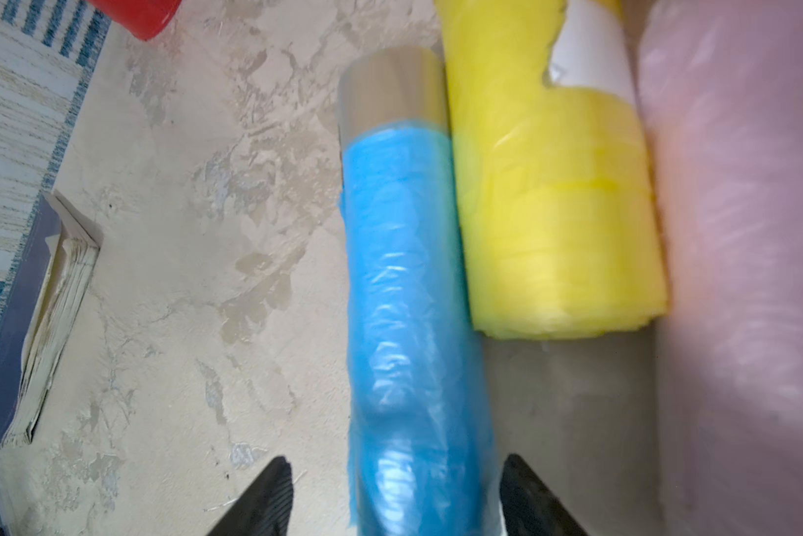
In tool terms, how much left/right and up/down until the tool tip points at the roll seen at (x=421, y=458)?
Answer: 0.3in right, 0.3in up
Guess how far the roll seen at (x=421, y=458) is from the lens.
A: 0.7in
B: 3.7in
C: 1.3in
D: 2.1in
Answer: B: 3.7in
